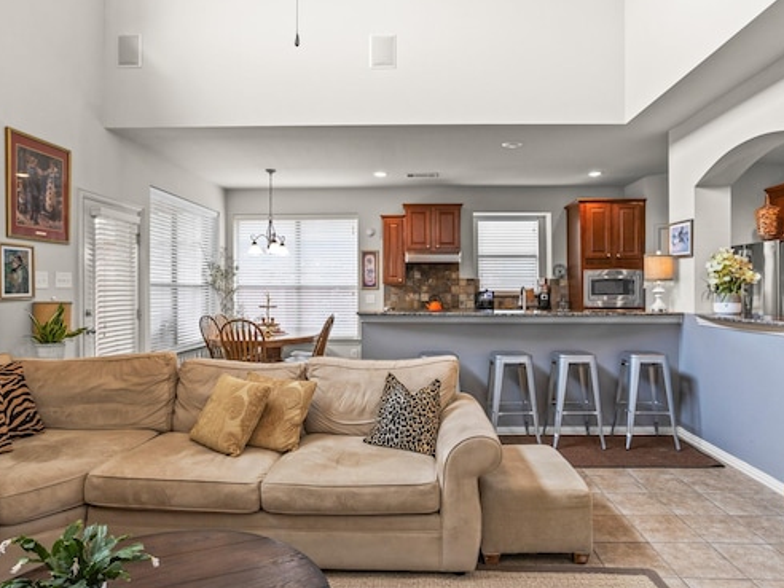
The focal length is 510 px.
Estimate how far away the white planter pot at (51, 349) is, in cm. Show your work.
Edge pixels: (34, 349), (65, 349)
Actual size ~ 20.7 cm
Size in the image = 65 - 34 = 31 px
Depth = focal length * actual size / size in the image = 510 * 20.7 / 31 = 340.5 cm
